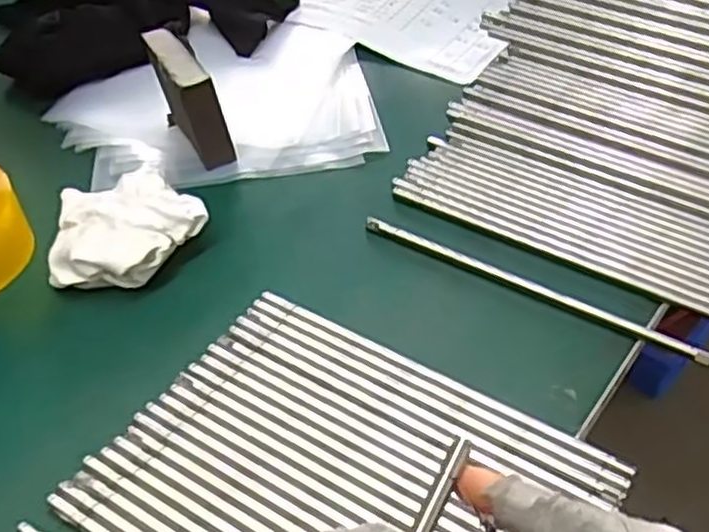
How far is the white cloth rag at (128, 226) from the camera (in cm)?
49.4
